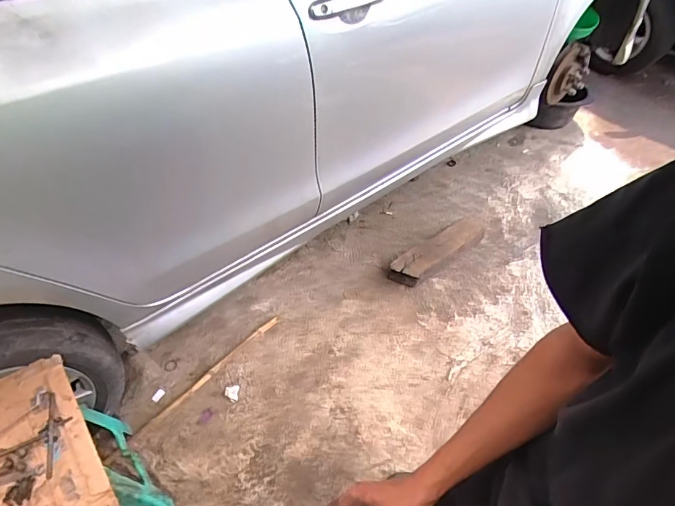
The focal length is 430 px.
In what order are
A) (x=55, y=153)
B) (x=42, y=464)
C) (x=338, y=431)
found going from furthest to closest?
(x=338, y=431)
(x=42, y=464)
(x=55, y=153)

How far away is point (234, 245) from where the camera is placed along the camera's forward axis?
1185mm

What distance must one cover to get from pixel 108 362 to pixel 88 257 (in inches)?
14.30

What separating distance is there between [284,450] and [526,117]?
61.96 inches

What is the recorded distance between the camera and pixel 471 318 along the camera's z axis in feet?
5.153

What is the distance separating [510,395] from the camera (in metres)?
0.470

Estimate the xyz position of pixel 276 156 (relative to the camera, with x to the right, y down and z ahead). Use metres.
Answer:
(-0.164, -0.258, 1.152)

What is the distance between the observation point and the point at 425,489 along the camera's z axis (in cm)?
48.3

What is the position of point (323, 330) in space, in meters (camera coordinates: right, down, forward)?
(-0.050, 0.277, 1.544)

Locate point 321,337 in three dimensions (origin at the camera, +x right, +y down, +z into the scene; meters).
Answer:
(-0.056, 0.298, 1.528)

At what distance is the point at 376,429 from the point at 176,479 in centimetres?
60.8

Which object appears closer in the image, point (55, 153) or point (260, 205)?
point (55, 153)

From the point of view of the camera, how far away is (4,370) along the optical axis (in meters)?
0.964

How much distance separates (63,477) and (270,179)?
31.94 inches

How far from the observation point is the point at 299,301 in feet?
5.353

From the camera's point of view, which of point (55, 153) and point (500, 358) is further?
point (500, 358)

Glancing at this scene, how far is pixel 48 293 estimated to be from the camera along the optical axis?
0.899 m

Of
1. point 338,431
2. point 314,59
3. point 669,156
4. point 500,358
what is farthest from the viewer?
point 669,156

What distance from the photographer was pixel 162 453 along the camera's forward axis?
1296 millimetres

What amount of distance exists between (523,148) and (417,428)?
1.470 metres

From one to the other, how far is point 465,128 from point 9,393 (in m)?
1.526

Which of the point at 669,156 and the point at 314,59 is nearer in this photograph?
the point at 314,59

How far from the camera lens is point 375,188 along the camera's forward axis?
143.4cm
